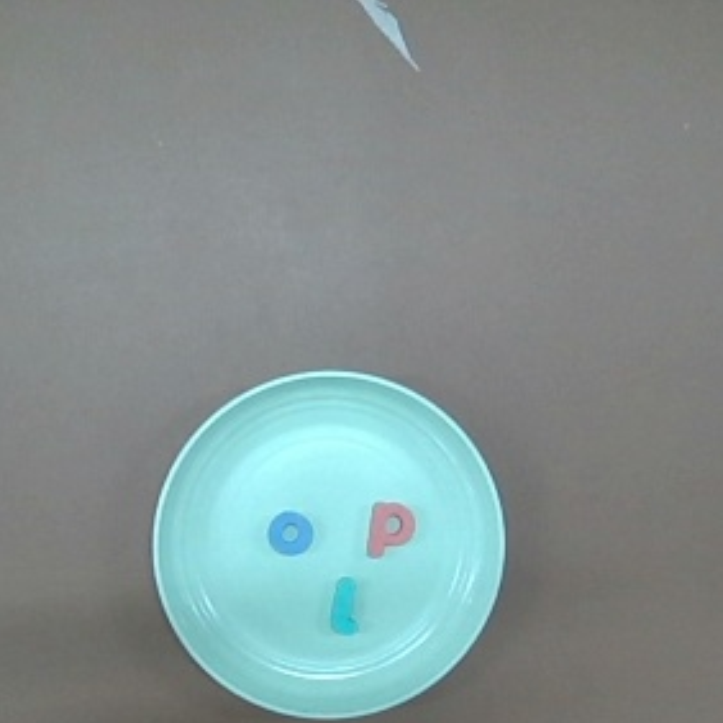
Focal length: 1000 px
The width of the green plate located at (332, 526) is 19.6 centimeters.
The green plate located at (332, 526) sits 57.9 centimeters from the camera.
